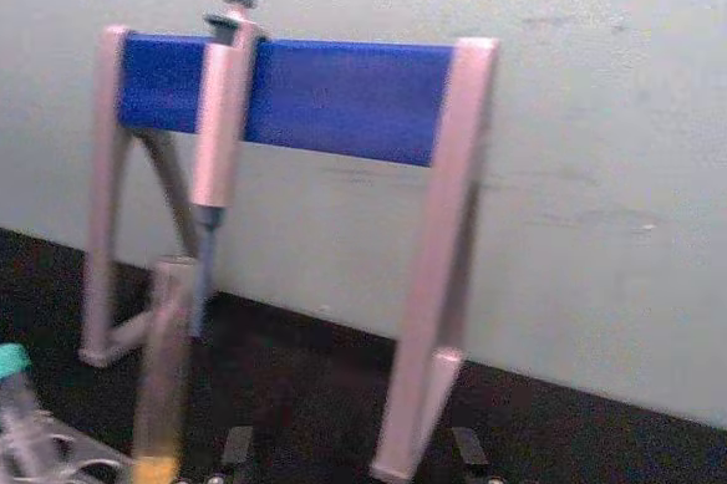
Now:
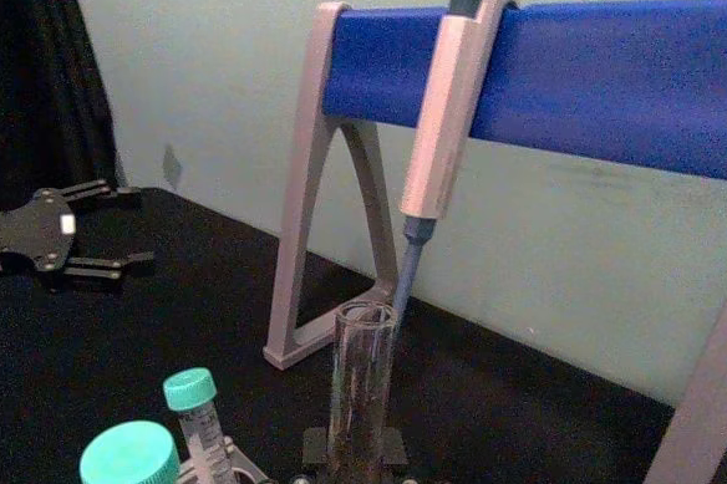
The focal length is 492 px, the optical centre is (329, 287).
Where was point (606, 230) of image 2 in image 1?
[368, 217]
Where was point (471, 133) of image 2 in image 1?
[245, 137]
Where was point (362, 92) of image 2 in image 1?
[153, 105]
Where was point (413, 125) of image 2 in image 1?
[196, 130]
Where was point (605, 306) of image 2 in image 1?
[376, 279]
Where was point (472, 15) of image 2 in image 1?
[232, 45]
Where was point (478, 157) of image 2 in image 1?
[266, 164]
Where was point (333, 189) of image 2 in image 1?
[140, 200]
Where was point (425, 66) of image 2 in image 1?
[204, 84]
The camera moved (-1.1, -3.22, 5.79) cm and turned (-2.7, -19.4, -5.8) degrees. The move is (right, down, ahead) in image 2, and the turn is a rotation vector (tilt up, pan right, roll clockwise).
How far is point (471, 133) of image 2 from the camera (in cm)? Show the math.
Match in image 1: (245, 137)
Lens distortion: small
With the camera's turn undone = (245, 137) rotated by (2.7, 19.4, 5.8) degrees = (430, 111)
Parallax in x = 430 - 471 = -41 px
Pixels from centre = 430 - 329 = 101 px
Depth = (focal length * move right - pixels from centre * move ahead) / parallax = (492 * (-1.1) - 101 * 5.79) / (-41) = (-541.2 - 584.79) / (-41) = -1125.99 / (-41) = 27.5 cm
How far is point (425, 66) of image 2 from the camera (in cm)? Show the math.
Match in image 1: (204, 84)
Lens distortion: small
With the camera's turn undone = (204, 84) rotated by (2.7, 19.4, 5.8) degrees = (394, 57)
Parallax in x = 394 - 425 = -31 px
Pixels from centre = 394 - 329 = 65 px
Depth = (focal length * move right - pixels from centre * move ahead) / parallax = (492 * (-1.1) - 65 * 5.79) / (-31) = (-541.2 - 376.35) / (-31) = -917.55 / (-31) = 29.6 cm
